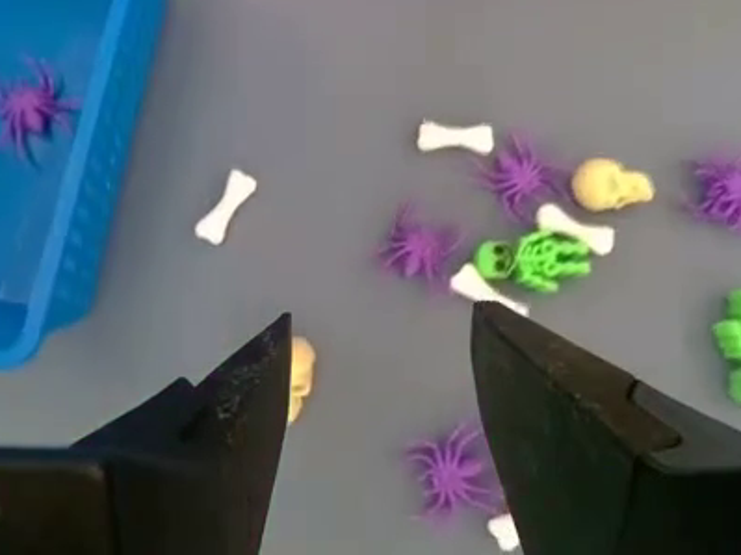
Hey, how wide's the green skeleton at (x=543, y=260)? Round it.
2 cm
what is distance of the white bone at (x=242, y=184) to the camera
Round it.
19 cm
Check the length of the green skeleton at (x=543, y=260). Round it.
3 cm
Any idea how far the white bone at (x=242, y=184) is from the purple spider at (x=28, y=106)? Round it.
8 cm
